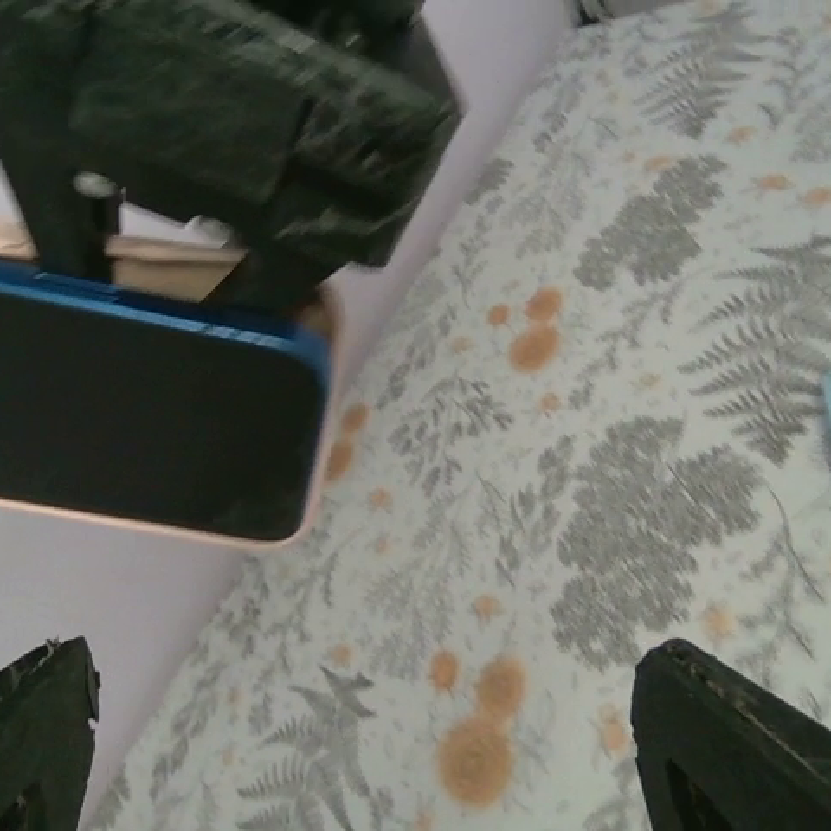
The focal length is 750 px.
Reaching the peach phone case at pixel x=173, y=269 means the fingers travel 1.5 in left, 1.3 in up and 3.1 in forward.
